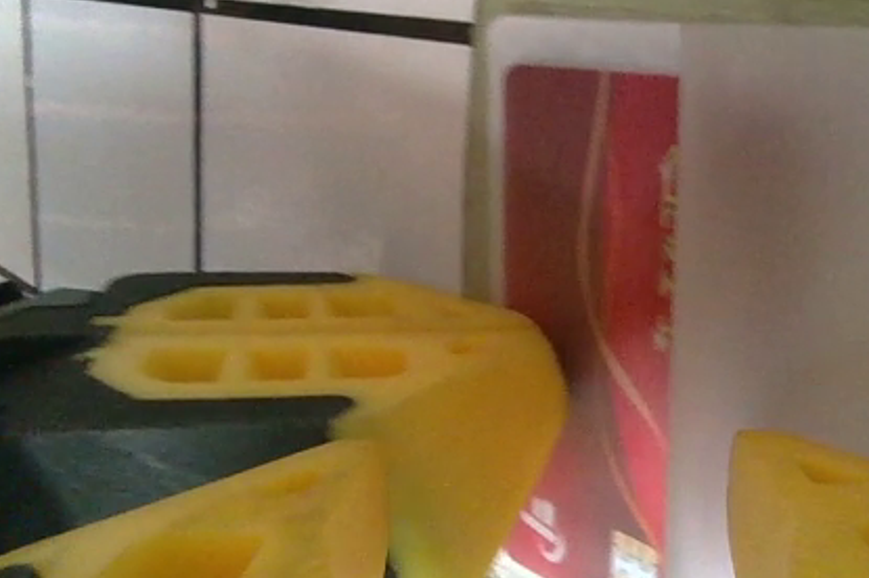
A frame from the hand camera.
Given the gripper's current pointing direction, how far ahead of the fingertips is the red credit card seen at x=589, y=135 (cm)? Just the number.

4.5

Which way, and how far, should the hand shift sideways to be centered on the red credit card seen at x=589, y=135 (cm)? Just the number. Positive means right.

0.6

